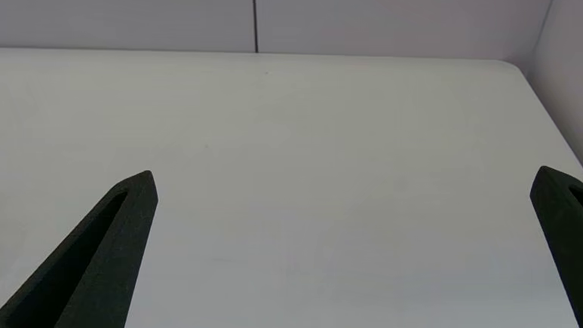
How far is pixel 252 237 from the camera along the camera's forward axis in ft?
1.372

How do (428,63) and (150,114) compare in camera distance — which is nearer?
(150,114)

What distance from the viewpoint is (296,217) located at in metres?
0.439

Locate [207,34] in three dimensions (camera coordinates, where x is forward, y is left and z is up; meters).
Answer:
(0.688, 0.116, 0.177)

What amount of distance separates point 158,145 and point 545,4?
51.8 cm

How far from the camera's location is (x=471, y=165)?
0.503 m

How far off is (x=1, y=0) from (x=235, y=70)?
0.326 metres

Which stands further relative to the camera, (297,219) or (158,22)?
(158,22)

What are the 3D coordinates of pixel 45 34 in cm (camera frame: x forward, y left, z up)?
(70.0, 34.4, 18.0)

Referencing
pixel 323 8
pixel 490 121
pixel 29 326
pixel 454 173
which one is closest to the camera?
pixel 29 326

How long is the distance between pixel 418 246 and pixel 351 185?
3.77 inches

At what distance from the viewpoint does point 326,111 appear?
0.587 meters

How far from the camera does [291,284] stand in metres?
0.377

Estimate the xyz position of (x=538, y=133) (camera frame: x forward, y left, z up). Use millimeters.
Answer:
(554, -282, 34)

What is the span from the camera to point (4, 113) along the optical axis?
0.583 meters

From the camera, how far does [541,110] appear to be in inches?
23.37

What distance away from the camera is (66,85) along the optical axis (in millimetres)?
638

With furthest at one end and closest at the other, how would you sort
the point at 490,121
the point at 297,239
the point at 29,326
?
the point at 490,121 → the point at 297,239 → the point at 29,326

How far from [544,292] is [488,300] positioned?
0.047 m

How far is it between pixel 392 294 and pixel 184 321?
0.159 meters

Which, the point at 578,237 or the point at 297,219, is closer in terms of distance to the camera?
the point at 578,237

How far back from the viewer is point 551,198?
0.112m

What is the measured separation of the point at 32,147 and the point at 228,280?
292 millimetres
